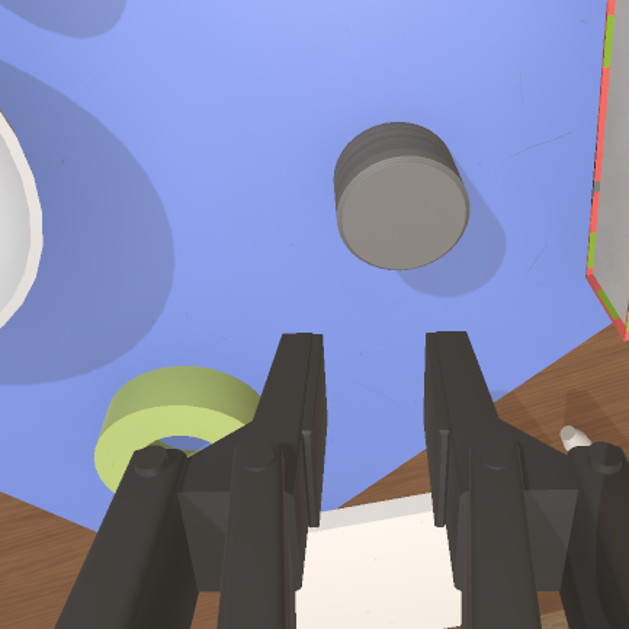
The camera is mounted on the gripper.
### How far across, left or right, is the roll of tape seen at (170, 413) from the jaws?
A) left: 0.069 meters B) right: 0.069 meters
A) left: 0.069 meters

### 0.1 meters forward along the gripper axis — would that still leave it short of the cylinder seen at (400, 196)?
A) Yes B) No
B) No

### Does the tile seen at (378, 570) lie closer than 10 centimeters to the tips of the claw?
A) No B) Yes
A) No

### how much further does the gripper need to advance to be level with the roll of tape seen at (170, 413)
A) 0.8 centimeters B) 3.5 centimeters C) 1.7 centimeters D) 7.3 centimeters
D) 7.3 centimeters

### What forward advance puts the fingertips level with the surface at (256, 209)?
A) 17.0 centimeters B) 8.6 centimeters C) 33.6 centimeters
B) 8.6 centimeters

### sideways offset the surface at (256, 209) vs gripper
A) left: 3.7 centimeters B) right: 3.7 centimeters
A) left: 3.7 centimeters

